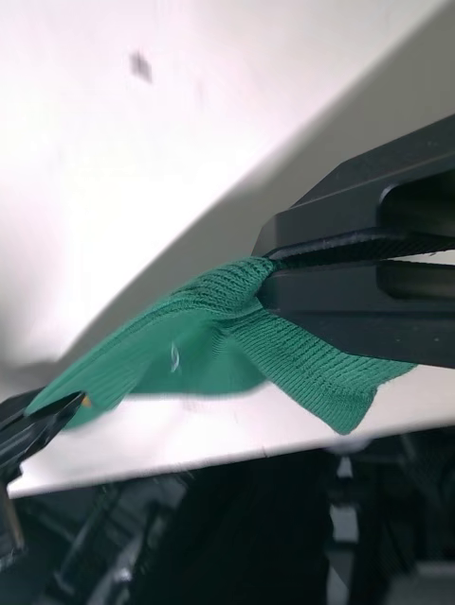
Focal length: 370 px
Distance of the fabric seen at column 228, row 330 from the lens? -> 114 millimetres
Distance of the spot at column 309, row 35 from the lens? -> 91 millimetres
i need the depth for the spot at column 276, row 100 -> 101 millimetres
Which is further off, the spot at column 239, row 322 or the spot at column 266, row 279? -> The spot at column 239, row 322
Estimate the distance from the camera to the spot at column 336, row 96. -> 95 millimetres
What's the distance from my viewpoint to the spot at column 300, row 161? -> 105 millimetres
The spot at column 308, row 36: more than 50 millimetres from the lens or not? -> Yes
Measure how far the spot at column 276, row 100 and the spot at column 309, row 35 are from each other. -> 16 millimetres
